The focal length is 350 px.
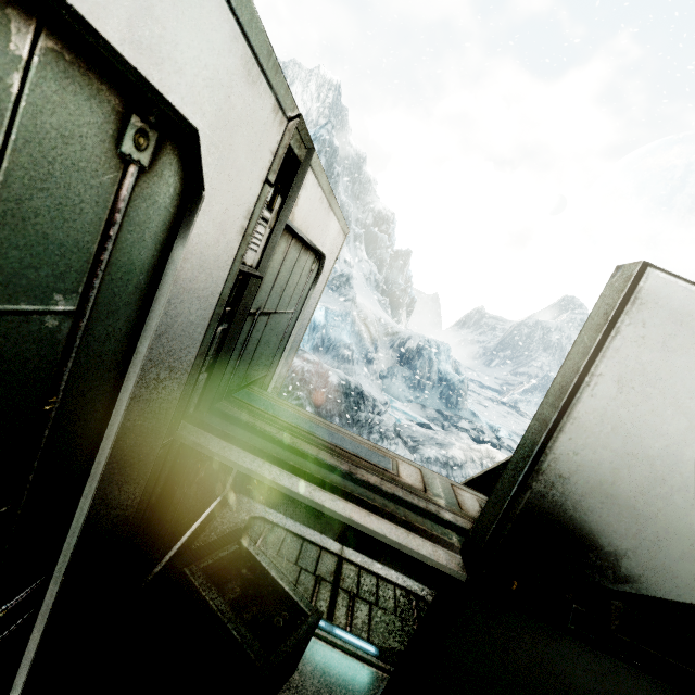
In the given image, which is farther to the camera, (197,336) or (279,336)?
(279,336)

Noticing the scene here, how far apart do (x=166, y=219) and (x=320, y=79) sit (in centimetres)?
5089

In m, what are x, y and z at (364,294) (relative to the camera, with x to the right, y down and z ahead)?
(1.73, -5.43, 35.81)

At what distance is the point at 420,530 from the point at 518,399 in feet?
204

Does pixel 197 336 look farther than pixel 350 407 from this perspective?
No

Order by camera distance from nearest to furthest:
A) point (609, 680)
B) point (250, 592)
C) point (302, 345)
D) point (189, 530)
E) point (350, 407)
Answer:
point (609, 680)
point (250, 592)
point (189, 530)
point (350, 407)
point (302, 345)

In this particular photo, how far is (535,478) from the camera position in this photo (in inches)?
51.0

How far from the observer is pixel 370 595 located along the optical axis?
2.90 m

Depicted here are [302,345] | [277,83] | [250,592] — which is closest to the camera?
[277,83]

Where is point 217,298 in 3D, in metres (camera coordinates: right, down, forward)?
(-0.47, -0.18, 1.27)

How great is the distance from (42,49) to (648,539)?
6.77ft

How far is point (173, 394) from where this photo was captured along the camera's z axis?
1.27 m

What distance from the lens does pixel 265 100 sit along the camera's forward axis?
101cm

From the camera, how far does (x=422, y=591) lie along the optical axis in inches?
126

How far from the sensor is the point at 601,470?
127 cm

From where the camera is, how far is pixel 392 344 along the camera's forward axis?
29.2 meters

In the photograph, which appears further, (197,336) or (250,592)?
(250,592)

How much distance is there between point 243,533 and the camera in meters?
2.33

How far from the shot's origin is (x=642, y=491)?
4.14ft

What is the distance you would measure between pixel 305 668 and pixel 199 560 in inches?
37.7

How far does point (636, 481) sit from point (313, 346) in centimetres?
2073

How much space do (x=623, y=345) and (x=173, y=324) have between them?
151 centimetres

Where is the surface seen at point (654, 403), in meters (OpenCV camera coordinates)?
(1.08, 0.20, 1.23)
